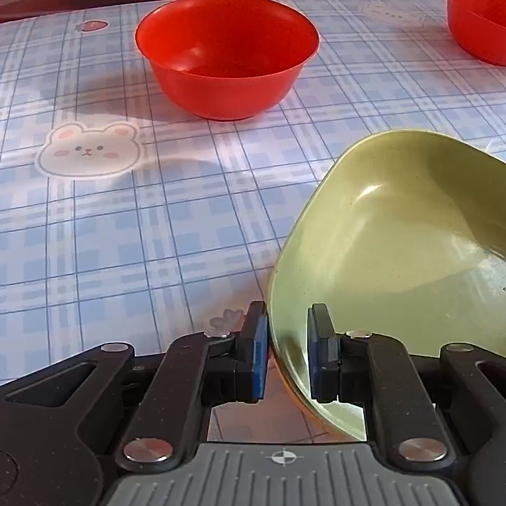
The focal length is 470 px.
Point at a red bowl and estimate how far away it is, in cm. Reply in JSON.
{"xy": [225, 57], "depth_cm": 33.2}
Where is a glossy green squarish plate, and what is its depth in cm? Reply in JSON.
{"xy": [426, 243], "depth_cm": 19.4}
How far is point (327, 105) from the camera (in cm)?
32.7
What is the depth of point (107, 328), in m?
0.199
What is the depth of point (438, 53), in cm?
40.1
